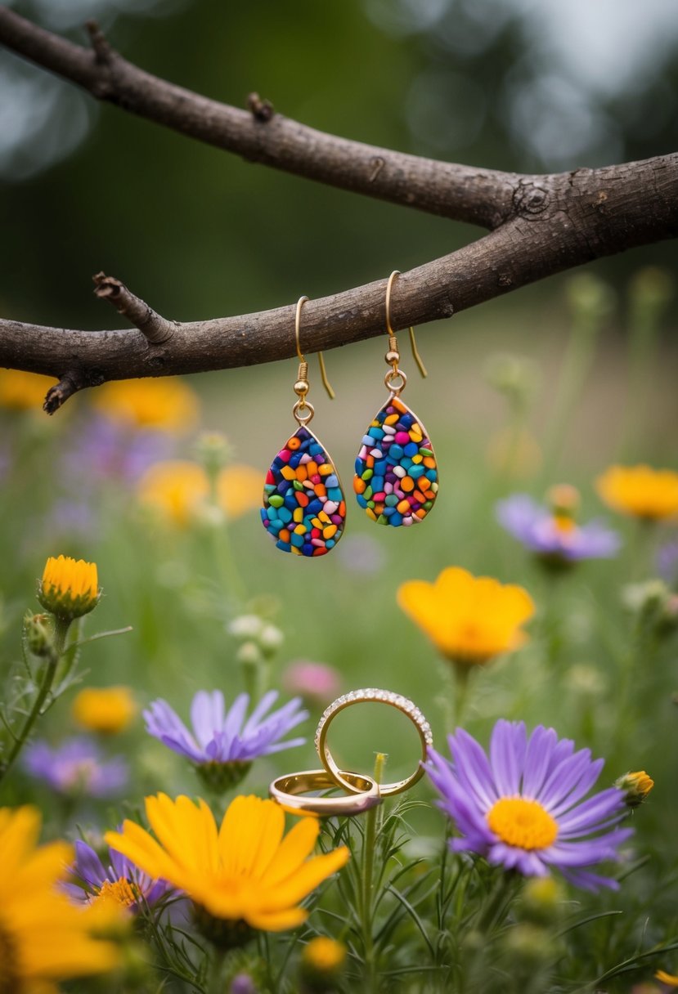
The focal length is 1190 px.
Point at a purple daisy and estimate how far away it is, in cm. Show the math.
Location: (529, 802)
Edge pixels: (429, 750), (617, 848)
Size in pixels = sqrt((617 - 429)^2 + (848 - 750)^2) = 212 px
Actual size ≈ 3.5 cm
Distance = focal length * actual size / size in pixels = 1190 * 3.5 / 212 = 19.6 cm
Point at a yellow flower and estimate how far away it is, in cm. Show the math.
Location: (231, 861)
Edge pixels: (107, 832), (316, 886)
Size in pixels = sqrt((316 - 107)^2 + (886 - 832)^2) = 216 px
Actual size ≈ 3.4 cm
Distance = focal length * actual size / size in pixels = 1190 * 3.4 / 216 = 18.7 cm
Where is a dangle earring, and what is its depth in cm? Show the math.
Location: (303, 480)
Edge pixels: (303, 297), (303, 553)
Size in pixels = 553 - 297 = 256 px
Actual size ≈ 5.1 cm
Distance = focal length * actual size / size in pixels = 1190 * 5.1 / 256 = 23.7 cm
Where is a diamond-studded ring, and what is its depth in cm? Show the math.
Location: (378, 699)
Edge pixels: (315, 734), (433, 736)
Size in pixels = sqrt((433 - 315)^2 + (736 - 734)^2) = 118 px
Actual size ≈ 2.0 cm
Distance = focal length * actual size / size in pixels = 1190 * 2.0 / 118 = 20.2 cm
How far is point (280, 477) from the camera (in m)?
0.236
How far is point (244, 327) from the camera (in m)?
0.215
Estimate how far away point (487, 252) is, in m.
0.219
